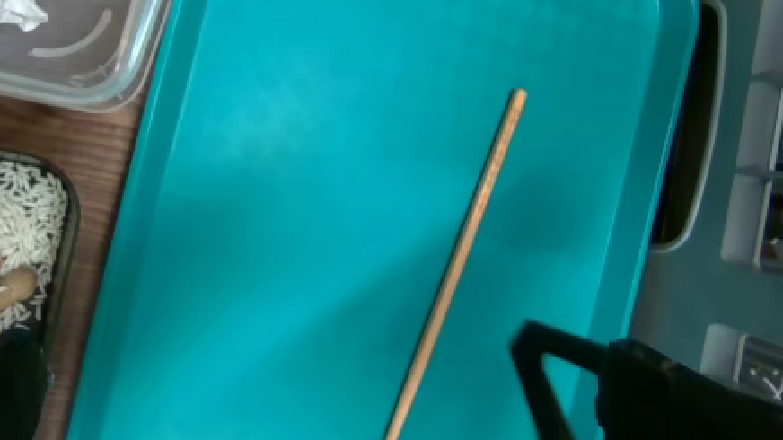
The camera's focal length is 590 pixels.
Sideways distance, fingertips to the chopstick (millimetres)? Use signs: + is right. +110
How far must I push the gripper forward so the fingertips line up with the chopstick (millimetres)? 243
